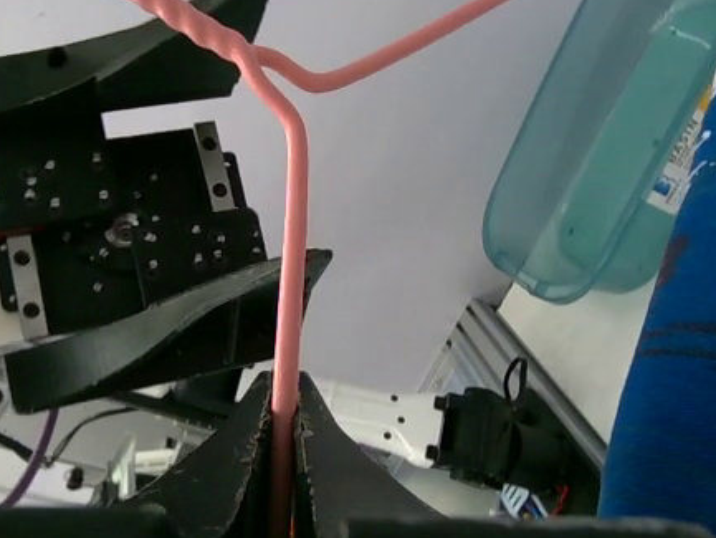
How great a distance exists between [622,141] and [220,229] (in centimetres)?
62.2

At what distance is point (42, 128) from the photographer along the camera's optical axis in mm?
232

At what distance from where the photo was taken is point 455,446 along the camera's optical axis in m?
0.596

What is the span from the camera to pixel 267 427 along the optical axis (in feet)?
0.347

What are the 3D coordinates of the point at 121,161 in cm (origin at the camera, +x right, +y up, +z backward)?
(-9.4, 4.3, -25.0)

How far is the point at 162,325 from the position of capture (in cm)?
19.5

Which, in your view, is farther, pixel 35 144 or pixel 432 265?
pixel 432 265

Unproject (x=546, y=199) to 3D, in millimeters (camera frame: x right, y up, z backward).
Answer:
(229, 84, -818)

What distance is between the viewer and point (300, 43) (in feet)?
2.490

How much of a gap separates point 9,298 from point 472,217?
71.9cm

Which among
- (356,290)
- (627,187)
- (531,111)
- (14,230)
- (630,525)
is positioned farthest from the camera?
(356,290)

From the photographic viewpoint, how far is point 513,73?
81.9 centimetres

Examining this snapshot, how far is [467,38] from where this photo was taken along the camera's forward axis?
792mm

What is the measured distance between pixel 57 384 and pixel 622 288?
0.572 metres

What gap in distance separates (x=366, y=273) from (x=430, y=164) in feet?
0.552

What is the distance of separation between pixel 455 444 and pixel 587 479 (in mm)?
138

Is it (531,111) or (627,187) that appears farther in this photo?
(531,111)

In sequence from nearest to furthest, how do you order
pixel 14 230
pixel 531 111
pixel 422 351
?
1. pixel 14 230
2. pixel 531 111
3. pixel 422 351

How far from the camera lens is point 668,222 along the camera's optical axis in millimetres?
604

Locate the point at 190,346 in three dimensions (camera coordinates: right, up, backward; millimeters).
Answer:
(-57, -27, -218)

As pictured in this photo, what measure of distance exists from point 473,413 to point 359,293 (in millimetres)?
328

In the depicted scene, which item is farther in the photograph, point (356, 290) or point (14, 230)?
point (356, 290)

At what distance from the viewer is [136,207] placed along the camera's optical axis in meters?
0.249
